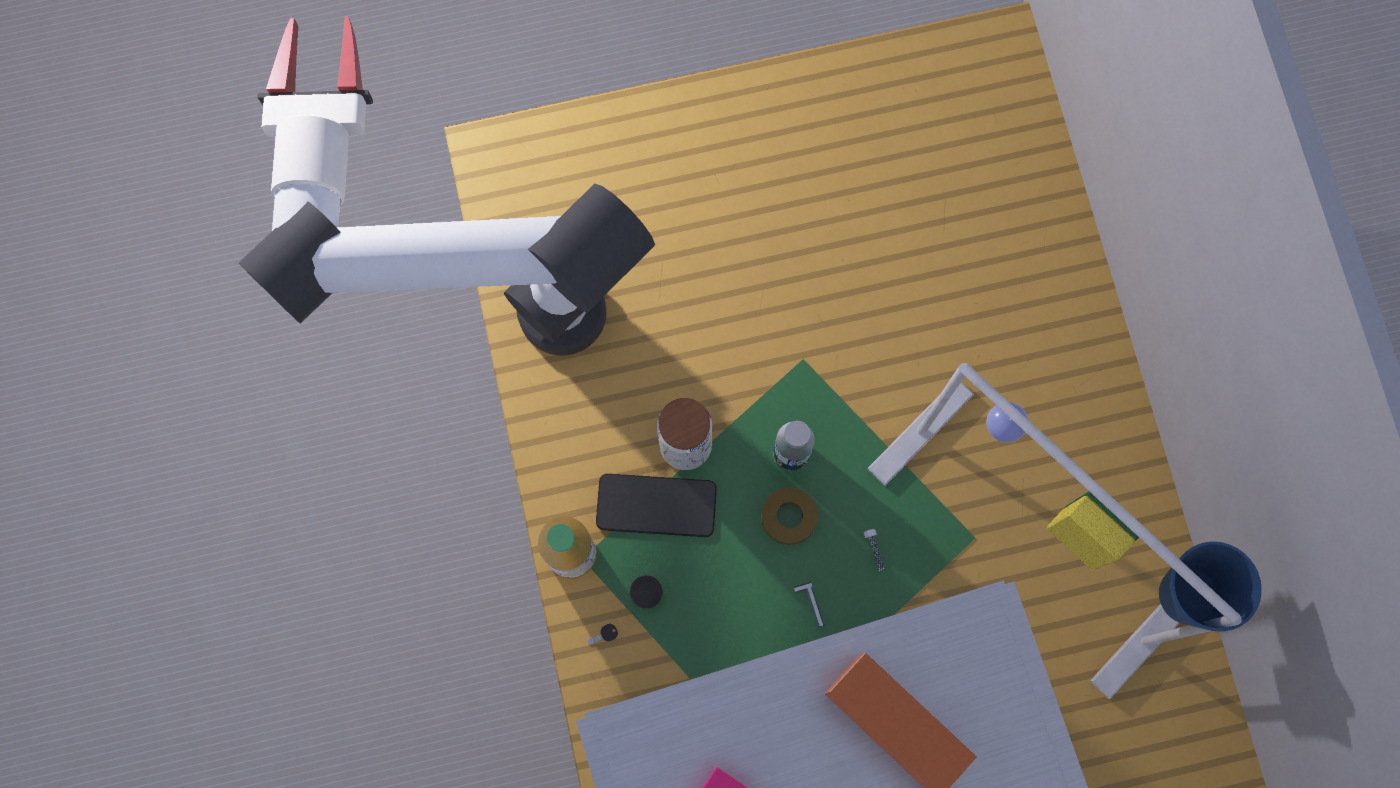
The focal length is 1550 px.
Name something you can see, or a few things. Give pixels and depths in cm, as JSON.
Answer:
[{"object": "block", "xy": [900, 724], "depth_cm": 121.3}]

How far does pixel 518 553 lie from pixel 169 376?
73.8 cm

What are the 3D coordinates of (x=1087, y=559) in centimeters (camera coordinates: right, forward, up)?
(41.0, 163.8, -17.5)

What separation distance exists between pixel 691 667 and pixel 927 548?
320 millimetres

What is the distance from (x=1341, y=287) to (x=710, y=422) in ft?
2.34

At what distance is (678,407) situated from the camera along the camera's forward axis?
1.78m

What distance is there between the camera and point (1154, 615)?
184.7cm

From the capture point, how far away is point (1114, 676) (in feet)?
6.01

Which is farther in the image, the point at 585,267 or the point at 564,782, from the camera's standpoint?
the point at 564,782

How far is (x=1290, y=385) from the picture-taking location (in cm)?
150.5

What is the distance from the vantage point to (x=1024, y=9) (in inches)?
80.24

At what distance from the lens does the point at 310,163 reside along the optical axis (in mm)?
1544

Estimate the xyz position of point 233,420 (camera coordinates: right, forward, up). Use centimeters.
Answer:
(-86.4, 286.3, -4.9)

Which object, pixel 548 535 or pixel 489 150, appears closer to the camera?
pixel 548 535

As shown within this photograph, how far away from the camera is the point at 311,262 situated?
1510mm

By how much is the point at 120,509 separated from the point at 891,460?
1.60 meters

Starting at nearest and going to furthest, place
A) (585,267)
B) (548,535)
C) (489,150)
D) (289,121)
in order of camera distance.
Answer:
(585,267), (289,121), (548,535), (489,150)

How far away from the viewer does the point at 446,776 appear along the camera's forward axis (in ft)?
8.92
